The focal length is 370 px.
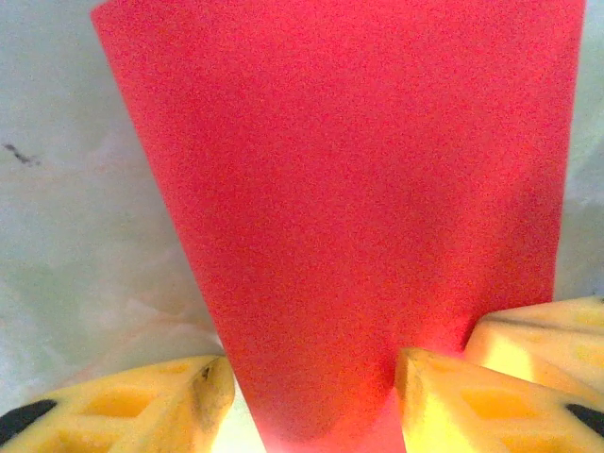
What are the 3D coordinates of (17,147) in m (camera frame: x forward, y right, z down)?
(0.062, -0.048, -0.013)

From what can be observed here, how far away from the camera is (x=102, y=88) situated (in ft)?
0.20

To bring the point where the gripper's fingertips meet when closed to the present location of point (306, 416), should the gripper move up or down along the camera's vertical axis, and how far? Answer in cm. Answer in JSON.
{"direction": "down", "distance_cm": 2.1}

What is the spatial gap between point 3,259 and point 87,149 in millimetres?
27

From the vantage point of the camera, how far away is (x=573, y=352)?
3.26 inches

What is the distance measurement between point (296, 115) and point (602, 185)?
0.279ft

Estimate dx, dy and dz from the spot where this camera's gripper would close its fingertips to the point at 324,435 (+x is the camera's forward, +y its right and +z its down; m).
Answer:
(0.008, 0.005, 0.029)

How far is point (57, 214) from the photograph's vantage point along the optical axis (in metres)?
0.07

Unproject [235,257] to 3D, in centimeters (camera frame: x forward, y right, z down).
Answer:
(7.6, -1.4, 0.6)

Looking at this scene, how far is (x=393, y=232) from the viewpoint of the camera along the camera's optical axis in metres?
0.08

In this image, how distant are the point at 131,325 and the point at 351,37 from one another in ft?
0.24

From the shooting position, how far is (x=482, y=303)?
0.10 meters

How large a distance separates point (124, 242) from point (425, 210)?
0.06 m

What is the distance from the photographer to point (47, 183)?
0.07m

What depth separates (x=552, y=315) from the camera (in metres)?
0.10

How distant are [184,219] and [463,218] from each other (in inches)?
2.50

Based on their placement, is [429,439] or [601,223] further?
[601,223]

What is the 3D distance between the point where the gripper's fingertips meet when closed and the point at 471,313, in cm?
4.6

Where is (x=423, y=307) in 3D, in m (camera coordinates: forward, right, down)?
(0.095, 0.031, 0.021)

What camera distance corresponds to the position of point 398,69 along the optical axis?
0.07 metres

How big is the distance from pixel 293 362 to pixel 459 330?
47mm

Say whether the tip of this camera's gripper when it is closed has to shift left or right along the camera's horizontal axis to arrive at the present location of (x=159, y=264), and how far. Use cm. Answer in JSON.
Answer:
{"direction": "left", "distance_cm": 3.0}

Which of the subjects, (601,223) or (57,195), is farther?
(601,223)

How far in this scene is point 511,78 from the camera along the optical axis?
0.255 ft

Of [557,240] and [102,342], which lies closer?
[102,342]
